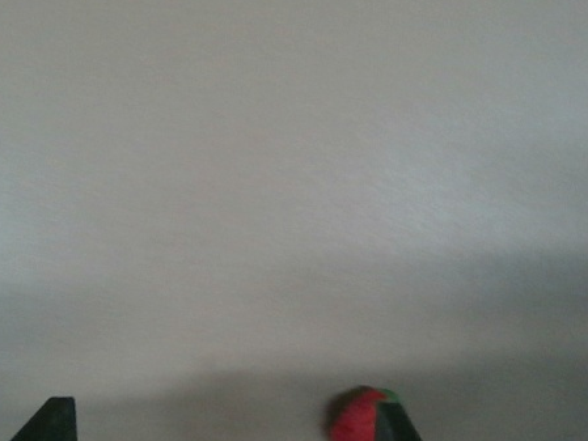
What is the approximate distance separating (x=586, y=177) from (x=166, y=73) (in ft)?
0.717

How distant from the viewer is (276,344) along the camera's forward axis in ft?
0.797

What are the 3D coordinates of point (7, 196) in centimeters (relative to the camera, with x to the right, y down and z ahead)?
(-13.5, -1.1, 23.0)

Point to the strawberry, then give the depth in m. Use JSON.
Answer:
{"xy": [358, 419], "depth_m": 0.234}

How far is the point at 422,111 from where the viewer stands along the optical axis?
0.261 m

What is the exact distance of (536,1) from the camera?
0.900 ft

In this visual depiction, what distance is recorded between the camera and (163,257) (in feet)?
0.782

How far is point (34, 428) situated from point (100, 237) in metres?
0.124

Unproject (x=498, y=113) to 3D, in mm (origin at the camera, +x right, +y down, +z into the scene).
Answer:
(103, -54, 267)

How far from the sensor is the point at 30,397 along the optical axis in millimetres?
225

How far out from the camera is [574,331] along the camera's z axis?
264 millimetres

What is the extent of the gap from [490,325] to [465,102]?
0.113 metres

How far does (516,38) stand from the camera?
0.271m

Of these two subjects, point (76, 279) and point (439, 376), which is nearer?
point (76, 279)

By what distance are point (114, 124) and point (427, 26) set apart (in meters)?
0.164

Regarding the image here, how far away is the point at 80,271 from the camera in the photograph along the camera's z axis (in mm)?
233

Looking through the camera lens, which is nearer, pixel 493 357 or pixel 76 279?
pixel 76 279

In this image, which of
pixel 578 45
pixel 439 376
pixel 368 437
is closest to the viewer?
pixel 368 437
